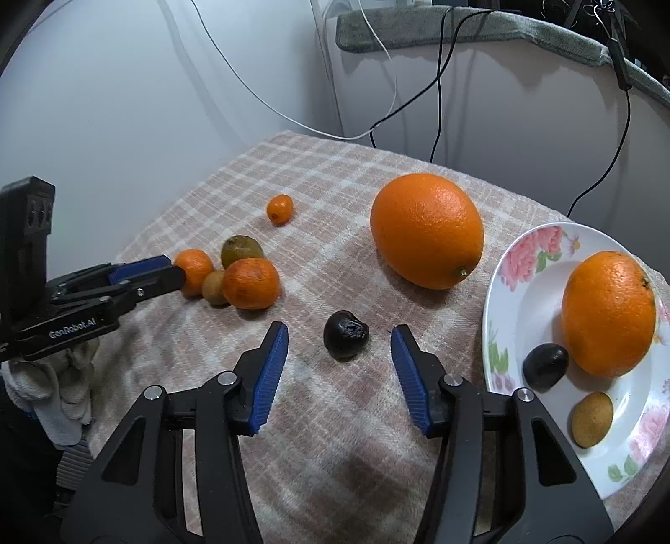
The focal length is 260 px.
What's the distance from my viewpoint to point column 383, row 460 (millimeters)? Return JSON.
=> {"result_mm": 98}
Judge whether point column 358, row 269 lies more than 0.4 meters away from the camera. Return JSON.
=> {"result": false}
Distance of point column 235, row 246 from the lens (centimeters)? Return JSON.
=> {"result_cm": 18.1}
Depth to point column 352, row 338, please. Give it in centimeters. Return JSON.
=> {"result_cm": 13.0}
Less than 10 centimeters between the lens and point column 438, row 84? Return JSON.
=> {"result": false}
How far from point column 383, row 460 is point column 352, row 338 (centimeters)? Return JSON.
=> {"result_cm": 6.8}
